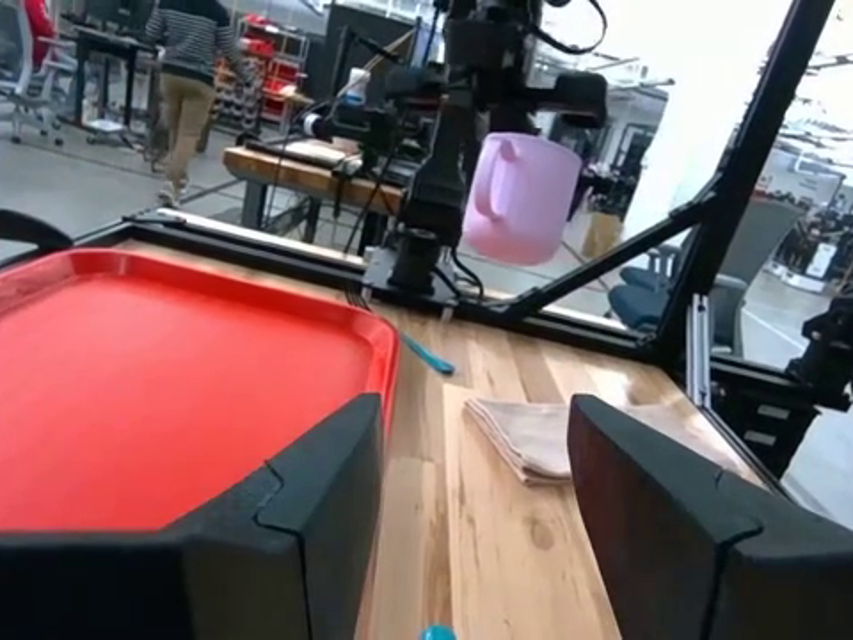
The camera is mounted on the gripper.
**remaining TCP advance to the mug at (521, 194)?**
approx. 35.4 cm

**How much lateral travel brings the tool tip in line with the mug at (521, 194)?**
5.7 cm to the right

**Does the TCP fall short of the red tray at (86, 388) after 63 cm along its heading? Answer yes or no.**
no

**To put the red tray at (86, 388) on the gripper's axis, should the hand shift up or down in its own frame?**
down

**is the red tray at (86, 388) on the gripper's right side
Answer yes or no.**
no

